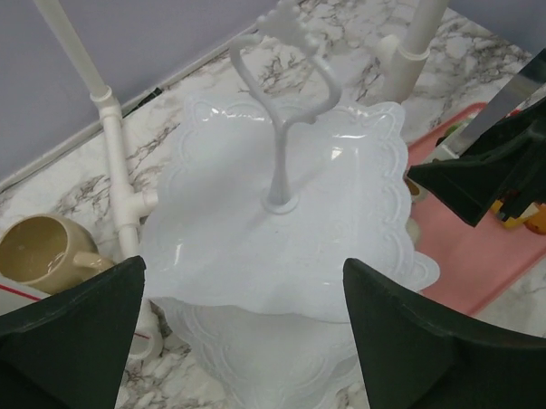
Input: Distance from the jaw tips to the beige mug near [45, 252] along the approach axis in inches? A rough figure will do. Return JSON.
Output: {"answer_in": 7}
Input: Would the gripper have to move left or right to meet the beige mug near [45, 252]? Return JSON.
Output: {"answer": "left"}
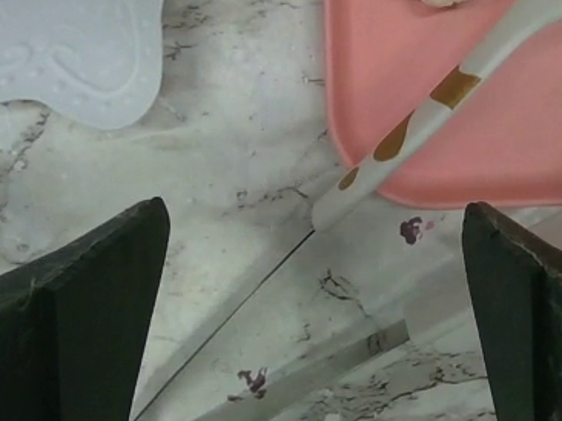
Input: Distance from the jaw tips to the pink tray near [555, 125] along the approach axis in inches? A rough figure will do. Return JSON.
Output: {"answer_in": 2}
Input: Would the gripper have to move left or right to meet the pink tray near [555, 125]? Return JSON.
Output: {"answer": "right"}
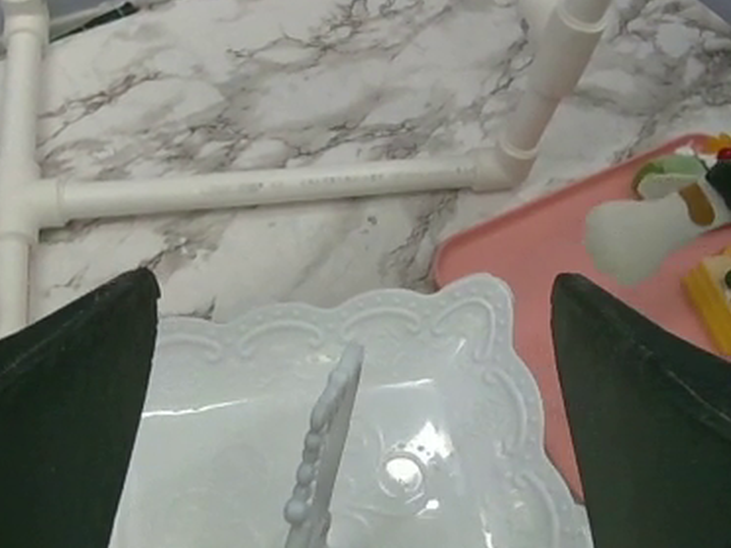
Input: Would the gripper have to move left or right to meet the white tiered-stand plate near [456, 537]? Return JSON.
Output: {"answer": "right"}
